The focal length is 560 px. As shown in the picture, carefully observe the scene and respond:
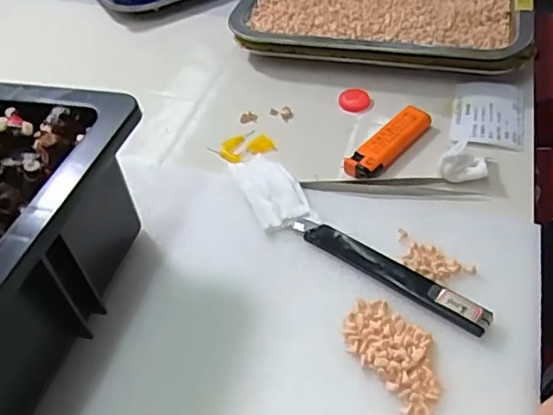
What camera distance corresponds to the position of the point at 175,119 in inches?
18.26

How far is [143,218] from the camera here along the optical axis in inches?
15.13

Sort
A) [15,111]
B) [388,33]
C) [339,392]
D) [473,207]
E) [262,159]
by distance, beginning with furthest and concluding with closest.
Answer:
[388,33]
[262,159]
[473,207]
[15,111]
[339,392]

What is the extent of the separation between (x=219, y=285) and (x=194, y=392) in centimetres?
6.6

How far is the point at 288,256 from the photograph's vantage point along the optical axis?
13.79 inches

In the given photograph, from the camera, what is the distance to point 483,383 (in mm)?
279

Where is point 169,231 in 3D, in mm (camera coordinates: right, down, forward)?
(-69, 15, 375)

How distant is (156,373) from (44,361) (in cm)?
5.6

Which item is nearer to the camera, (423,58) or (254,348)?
(254,348)

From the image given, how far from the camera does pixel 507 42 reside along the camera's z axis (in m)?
0.441

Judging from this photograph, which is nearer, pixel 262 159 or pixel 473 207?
pixel 473 207

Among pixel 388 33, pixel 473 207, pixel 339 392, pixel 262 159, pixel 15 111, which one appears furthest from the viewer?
pixel 388 33

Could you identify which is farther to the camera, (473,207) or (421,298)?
(473,207)

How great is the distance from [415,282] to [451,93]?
0.198 m

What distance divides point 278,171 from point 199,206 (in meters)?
0.060

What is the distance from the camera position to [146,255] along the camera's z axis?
363 mm

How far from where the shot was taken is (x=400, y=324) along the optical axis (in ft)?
1.001

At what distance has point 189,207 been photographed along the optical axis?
1.261 ft

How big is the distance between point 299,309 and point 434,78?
241 mm

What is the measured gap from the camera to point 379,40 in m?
0.451

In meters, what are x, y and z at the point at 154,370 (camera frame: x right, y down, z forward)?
(-0.064, 0.086, 0.309)

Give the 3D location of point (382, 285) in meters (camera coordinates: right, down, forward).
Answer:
(0.062, 0.045, 0.323)

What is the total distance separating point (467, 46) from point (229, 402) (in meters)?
0.325
